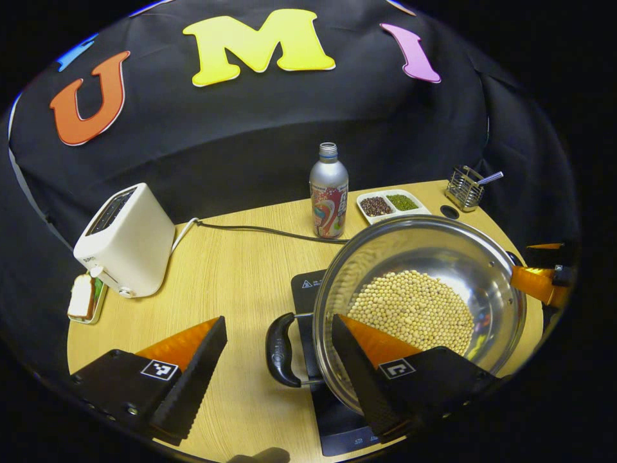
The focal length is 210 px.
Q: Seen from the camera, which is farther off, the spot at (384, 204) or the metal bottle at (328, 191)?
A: spot at (384, 204)
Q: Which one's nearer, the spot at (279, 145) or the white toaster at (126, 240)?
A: white toaster at (126, 240)
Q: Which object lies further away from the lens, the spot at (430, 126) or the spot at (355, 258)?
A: spot at (430, 126)
